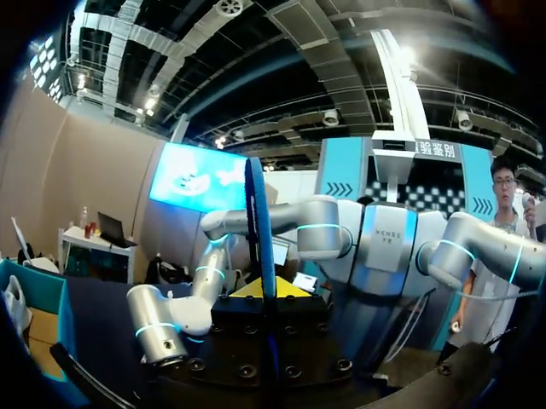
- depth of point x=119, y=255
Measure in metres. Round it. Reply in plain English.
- The range from the camera to point x=119, y=255 is 1.10 metres.
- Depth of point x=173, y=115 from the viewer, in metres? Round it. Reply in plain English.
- Point x=173, y=115 sits 5.55 metres from the camera.
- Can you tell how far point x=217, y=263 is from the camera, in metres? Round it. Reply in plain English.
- Point x=217, y=263 lies at roughly 0.56 metres from the camera.
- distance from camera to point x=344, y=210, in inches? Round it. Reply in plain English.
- The range from the camera to point x=344, y=210 is 27 inches.
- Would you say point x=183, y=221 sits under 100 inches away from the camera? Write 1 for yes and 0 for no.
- 1
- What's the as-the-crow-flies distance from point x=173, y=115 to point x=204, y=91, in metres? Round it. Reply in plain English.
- Taking depth into account, point x=173, y=115 and point x=204, y=91 are 1.81 metres apart.
